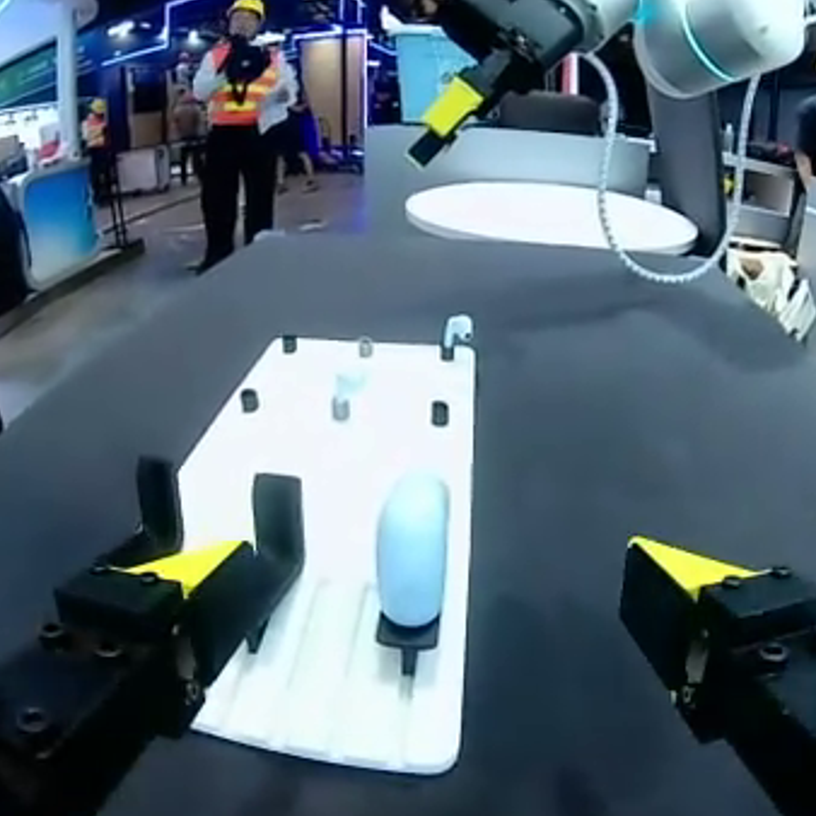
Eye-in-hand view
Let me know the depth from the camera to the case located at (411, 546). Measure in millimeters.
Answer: 149 mm.
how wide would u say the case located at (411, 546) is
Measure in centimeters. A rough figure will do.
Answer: 2 cm.
